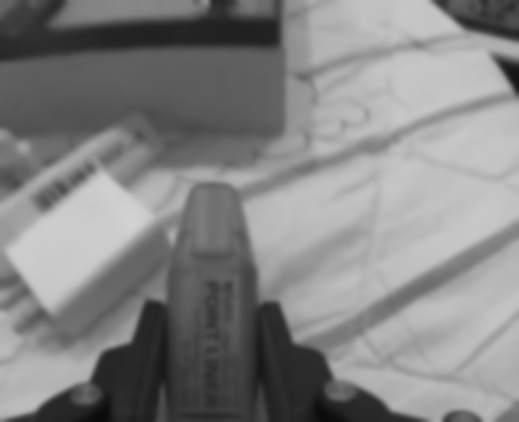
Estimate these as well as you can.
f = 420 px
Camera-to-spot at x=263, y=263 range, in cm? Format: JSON {"answer_cm": 14.8}
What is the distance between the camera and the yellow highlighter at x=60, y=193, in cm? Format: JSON {"answer_cm": 15.3}
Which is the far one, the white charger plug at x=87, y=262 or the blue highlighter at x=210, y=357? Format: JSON {"answer": "white charger plug"}
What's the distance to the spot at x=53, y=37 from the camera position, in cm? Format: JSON {"answer_cm": 15.1}
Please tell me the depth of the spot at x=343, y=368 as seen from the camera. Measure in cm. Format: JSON {"answer_cm": 12.5}
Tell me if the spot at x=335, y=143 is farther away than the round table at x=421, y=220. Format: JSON {"answer": true}
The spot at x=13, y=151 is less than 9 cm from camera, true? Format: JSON {"answer": false}
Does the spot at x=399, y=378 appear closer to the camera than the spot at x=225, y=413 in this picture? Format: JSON {"answer": false}
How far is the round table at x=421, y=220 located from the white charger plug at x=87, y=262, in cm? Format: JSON {"answer_cm": 12.4}
